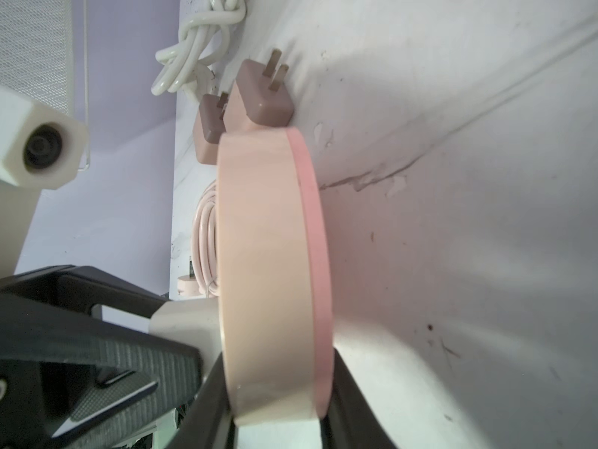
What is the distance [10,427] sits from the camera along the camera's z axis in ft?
0.271

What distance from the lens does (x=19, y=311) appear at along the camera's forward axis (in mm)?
82

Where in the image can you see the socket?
(264, 252)

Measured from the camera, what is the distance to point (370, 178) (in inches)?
4.51

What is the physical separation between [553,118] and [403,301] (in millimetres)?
70

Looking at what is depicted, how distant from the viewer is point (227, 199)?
0.234 feet

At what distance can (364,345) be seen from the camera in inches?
4.74

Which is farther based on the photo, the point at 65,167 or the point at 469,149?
the point at 65,167

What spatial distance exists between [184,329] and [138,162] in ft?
1.436

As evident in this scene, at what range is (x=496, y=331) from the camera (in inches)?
3.31

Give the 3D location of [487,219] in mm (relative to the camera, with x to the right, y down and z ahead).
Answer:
(59, -2, 84)

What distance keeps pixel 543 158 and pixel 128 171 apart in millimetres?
519

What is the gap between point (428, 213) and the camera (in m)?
0.097

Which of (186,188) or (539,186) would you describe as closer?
(539,186)

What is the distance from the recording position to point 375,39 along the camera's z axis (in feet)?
0.362

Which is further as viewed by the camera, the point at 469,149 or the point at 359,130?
the point at 359,130

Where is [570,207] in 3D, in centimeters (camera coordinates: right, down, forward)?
(7.0, -0.4, 7.1)

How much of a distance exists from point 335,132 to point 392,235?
56mm
